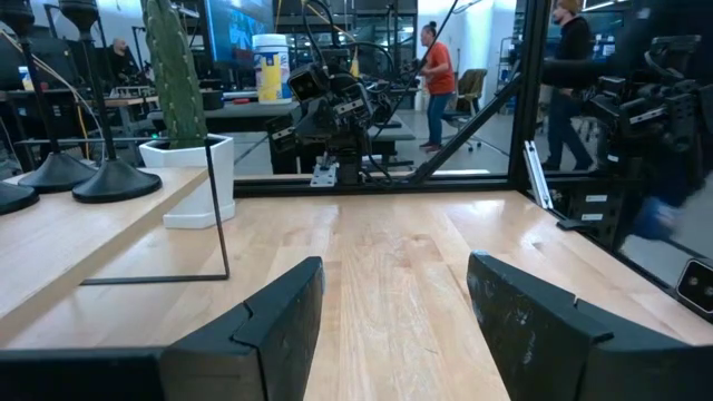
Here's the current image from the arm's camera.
[INFO] closer one (pixel (240, 248), pixel (241, 187)): Pixel (240, 248)
[INFO] nearer of pixel (21, 304) and pixel (515, 97): Pixel (21, 304)
[INFO] pixel (524, 162) depth estimate: 30.0in
[INFO] camera-to-pixel (523, 159) distance: 30.0in
[INFO] distance from camera to pixel (230, 184): 25.3in
[INFO] estimated 3D distance, pixel (21, 304) to pixel (230, 184): 19.4in
